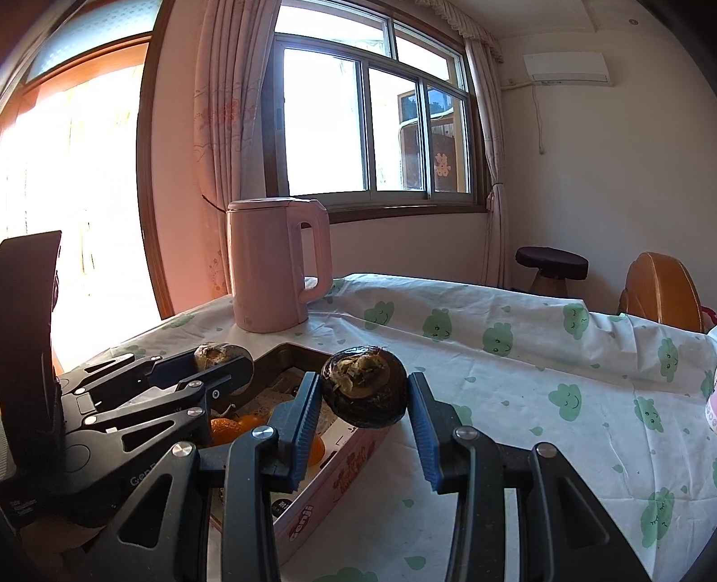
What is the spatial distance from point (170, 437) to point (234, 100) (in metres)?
1.114

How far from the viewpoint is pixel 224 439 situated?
6.18 inches

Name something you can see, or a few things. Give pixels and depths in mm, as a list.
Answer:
- dark round fruit (365, 388): 101 mm

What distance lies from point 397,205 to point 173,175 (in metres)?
1.199

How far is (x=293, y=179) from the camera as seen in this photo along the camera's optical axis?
122.2 centimetres

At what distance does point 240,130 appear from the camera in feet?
2.743

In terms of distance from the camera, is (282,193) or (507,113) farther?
(507,113)

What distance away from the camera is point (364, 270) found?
1489 millimetres

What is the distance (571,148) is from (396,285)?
2355 millimetres

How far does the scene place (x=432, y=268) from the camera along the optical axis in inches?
71.97

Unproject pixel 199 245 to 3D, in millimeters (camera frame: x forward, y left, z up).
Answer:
(941, 619, 187)

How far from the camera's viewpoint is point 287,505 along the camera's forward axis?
156 millimetres

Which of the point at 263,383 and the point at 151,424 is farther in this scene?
the point at 263,383

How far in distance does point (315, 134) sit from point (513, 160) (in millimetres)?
1814

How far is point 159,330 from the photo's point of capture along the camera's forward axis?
396 millimetres

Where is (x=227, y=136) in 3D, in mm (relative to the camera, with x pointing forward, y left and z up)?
(821, 481, 577)

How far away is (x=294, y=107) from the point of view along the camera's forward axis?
111.6 centimetres

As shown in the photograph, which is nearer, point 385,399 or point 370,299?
point 385,399
